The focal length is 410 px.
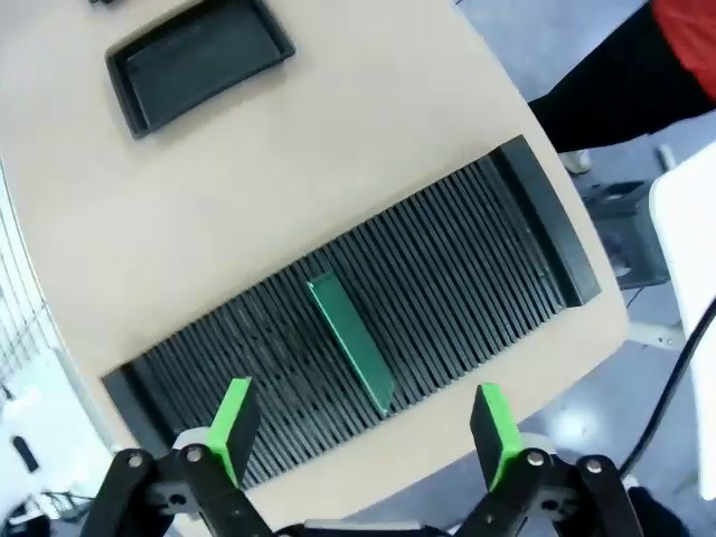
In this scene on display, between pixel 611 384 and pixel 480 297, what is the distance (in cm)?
141.4

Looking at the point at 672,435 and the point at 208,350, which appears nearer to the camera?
the point at 208,350

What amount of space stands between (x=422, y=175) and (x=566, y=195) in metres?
0.169

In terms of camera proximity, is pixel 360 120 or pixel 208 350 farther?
pixel 360 120

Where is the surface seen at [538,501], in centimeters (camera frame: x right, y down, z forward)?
(4.7, 5.8, 8.5)

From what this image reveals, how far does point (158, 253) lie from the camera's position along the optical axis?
14.92 inches

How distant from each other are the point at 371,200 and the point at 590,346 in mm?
299

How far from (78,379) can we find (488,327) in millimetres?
582

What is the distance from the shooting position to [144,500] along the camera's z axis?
79 millimetres

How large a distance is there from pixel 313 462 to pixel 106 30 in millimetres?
582

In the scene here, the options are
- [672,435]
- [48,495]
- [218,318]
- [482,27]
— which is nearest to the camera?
[218,318]

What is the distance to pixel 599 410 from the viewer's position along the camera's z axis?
136.4cm

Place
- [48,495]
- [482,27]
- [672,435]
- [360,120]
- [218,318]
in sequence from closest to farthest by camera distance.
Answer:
1. [218,318]
2. [360,120]
3. [48,495]
4. [482,27]
5. [672,435]

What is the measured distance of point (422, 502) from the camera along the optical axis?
130.1 cm

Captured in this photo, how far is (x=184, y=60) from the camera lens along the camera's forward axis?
0.377 m

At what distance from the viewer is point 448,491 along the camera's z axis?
1.305 metres

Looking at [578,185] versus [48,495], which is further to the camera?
[578,185]

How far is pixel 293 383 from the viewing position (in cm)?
36.8

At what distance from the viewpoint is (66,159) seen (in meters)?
0.371

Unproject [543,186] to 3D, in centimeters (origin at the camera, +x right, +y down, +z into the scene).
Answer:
(18.0, -9.0, 35.1)

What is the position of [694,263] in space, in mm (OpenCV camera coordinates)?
(475, -22, 419)

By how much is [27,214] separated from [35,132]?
10.8 centimetres

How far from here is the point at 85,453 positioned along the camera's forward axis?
48.3cm
